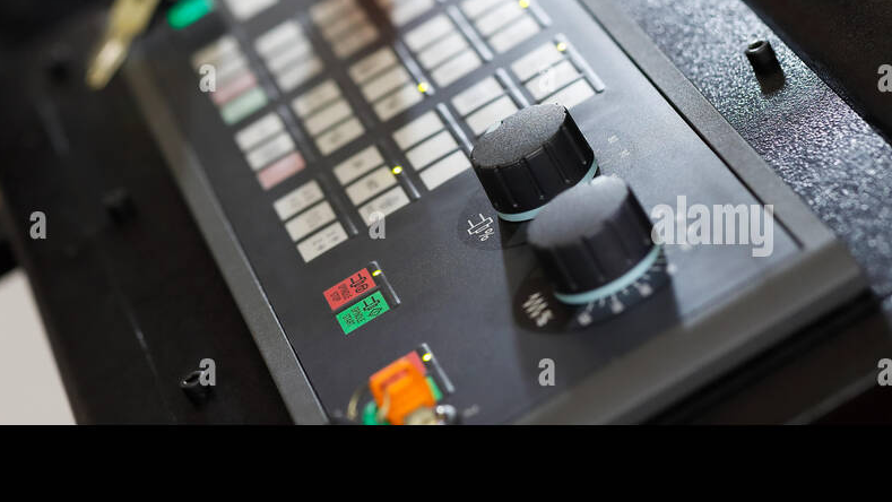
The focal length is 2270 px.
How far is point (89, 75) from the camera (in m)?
0.902
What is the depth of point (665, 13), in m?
0.778
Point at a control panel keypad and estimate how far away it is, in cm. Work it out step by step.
Location: (388, 86)
Endpoints: (247, 159), (535, 7)
Apparent size = √((535 - 247)² + (159 - 7)²) = 326 px
Physical size ≈ 11.4 cm
Distance from the camera = focal length × physical size / apparent size = 2270 × 11.4 / 326 = 79.4 cm
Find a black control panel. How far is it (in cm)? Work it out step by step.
Location: (414, 206)
Endpoints: (162, 29), (785, 335)
Apparent size = √((785 - 162)² + (335 - 29)²) = 694 px
Physical size ≈ 22.8 cm
Distance from the camera = focal length × physical size / apparent size = 2270 × 22.8 / 694 = 74.6 cm
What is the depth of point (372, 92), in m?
0.794
